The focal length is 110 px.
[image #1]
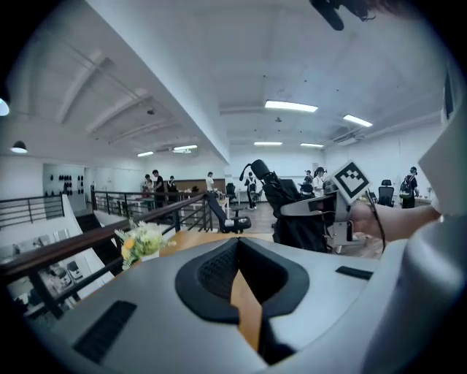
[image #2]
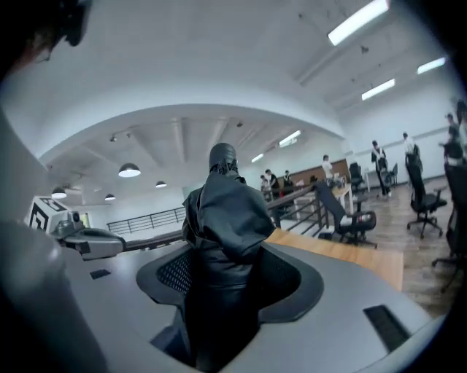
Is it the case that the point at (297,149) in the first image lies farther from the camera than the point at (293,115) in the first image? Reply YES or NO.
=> YES
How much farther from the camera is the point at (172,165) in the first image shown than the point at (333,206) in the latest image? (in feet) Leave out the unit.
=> 16.5
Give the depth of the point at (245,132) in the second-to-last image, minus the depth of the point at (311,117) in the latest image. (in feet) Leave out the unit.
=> 10.3
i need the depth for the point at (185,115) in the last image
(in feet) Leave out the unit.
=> 3.5
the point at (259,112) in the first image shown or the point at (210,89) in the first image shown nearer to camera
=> point at (210,89) in the first image shown
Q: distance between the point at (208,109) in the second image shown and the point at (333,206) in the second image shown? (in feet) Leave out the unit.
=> 7.0
